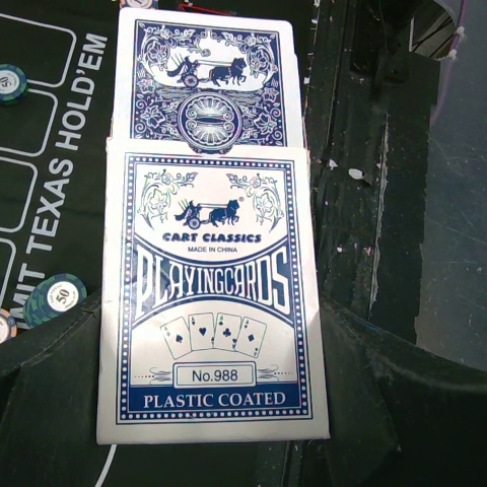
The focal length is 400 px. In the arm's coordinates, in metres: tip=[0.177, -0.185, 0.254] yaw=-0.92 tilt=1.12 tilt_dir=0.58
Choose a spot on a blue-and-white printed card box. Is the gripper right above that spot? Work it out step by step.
Blue-and-white printed card box: at (212, 339)
Going straight down, the gripper lands at: (212, 295)
Error right in the picture ≈ -0.005 m
Error up in the picture ≈ -0.016 m
Picture right, in the arm's axes = (cos(yaw), sin(yaw)) = (cos(-0.92), sin(-0.92)) = (0.606, -0.796)
Picture up, in the arm's axes = (-sin(yaw), cos(yaw)) = (0.796, 0.606)
Move = error right * picture right + error up * picture up = -0.005 * (0.606, -0.796) + (-0.016) * (0.796, 0.606) = (-0.016, -0.006) m
Goal = tip + move = (0.177, -0.185) + (-0.016, -0.006) = (0.161, -0.191) m
Distance to move = sqrt((-0.016)^2 + (-0.006)^2) = 0.017 m
Lined up (within 0.02 m)? 0.017 < 0.02, so yes
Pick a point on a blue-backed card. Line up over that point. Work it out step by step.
Blue-backed card: at (210, 81)
Going straight down, the gripper lands at: (212, 295)
Error right in the picture ≈ -0.006 m
Error up in the picture ≈ 0.066 m
Picture right, in the arm's axes = (cos(yaw), sin(yaw)) = (cos(-0.92), sin(-0.92)) = (0.606, -0.796)
Picture up, in the arm's axes = (-sin(yaw), cos(yaw)) = (0.796, 0.606)
Move = error right * picture right + error up * picture up = -0.006 * (0.606, -0.796) + 0.066 * (0.796, 0.606) = (0.049, 0.045) m
Goal = tip + move = (0.177, -0.185) + (0.049, 0.045) = (0.226, -0.140) m
Distance to move = sqrt(0.049^2 + 0.045^2) = 0.067 m
Already lined up (within 0.02 m)? 0.067 >= 0.02, so no
